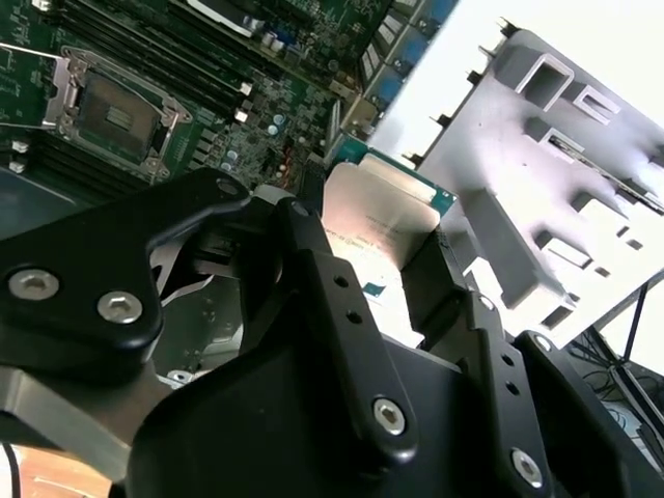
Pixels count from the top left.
Question: How far is the cpu @ (379, 212) from where the picture was taken?
Answer: About 0.144 m

Question: How far off is point (489, 422) from whoever took this picture?
Answer: About 0.075 m

Question: Estimate depth: point (35, 203).
Answer: About 0.339 m

Question: Is point (214, 298) nearer than 0.7 m to the camera or not? (yes/no)
Answer: Yes

Question: Camera-to-point (629, 184) range?
Answer: About 0.363 m

Question: How much further from the lens than point (216, 54) is point (462, 197)?
Answer: About 0.076 m

Question: What is the depth value of point (301, 449)?
Answer: About 0.060 m

